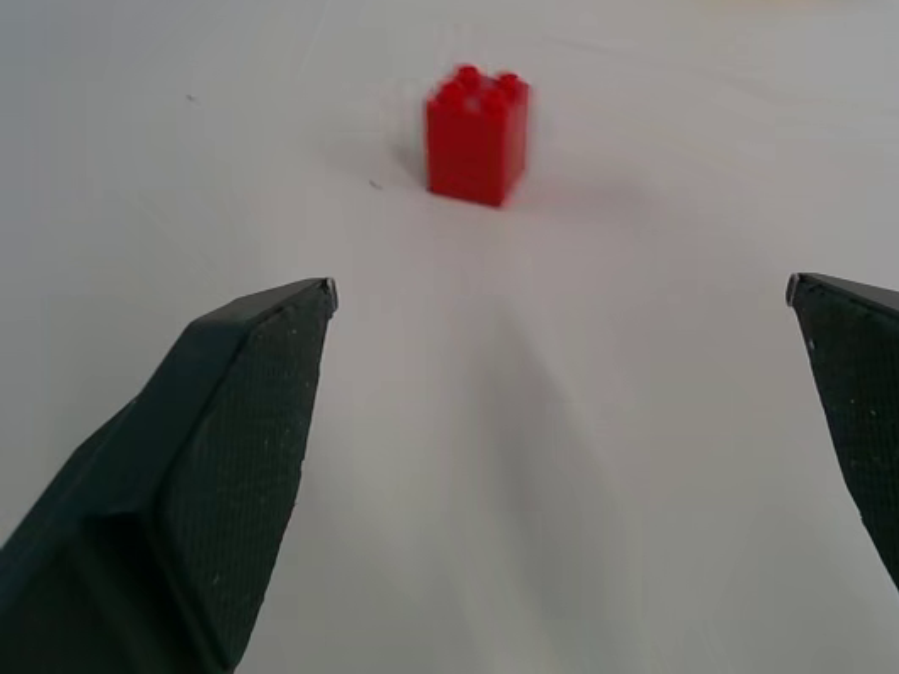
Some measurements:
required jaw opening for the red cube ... 0.037 metres
